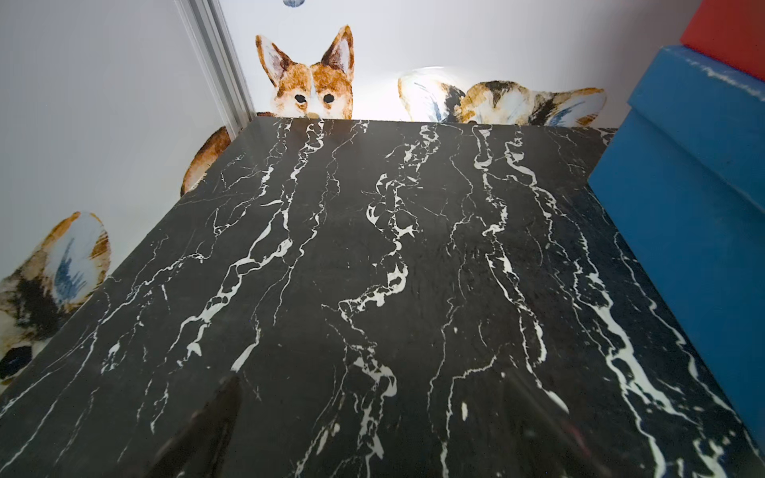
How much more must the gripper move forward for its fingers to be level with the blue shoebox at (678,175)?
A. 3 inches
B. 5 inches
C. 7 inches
B

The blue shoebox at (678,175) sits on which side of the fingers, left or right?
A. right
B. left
A

